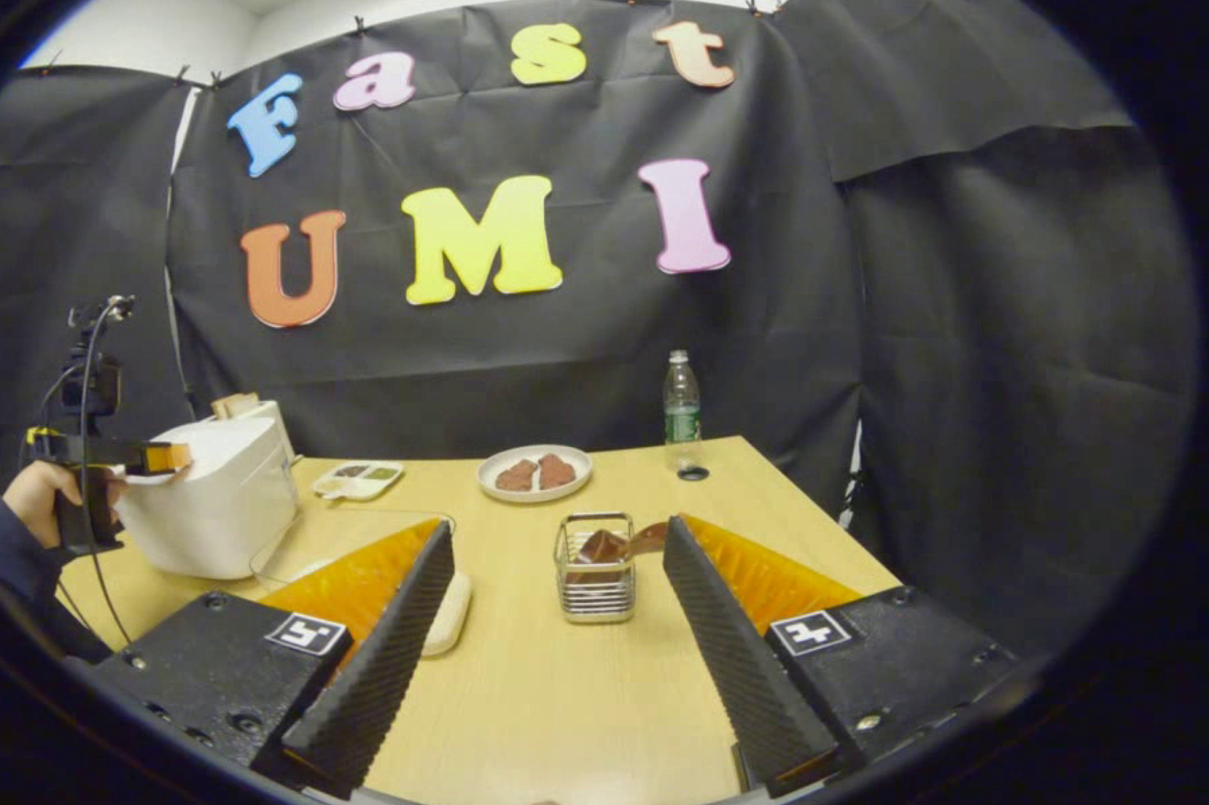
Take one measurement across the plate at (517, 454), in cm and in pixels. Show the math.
Physical span ≈ 20.3 cm
Edge pixels: (478, 473), (591, 473)
Apparent span = 591 − 478 = 113 px
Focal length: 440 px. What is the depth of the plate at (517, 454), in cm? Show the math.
Distance from the camera = focal length × physical span / apparent span = 440 × 20.3 / 113 = 79.0 cm
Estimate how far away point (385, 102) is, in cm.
88.8
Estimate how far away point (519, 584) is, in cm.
43.5
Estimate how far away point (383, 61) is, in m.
0.870
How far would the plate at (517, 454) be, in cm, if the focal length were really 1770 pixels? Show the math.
Distance from the camera = focal length × physical span / apparent span = 1770 × 20.3 / 113 = 318.0 cm
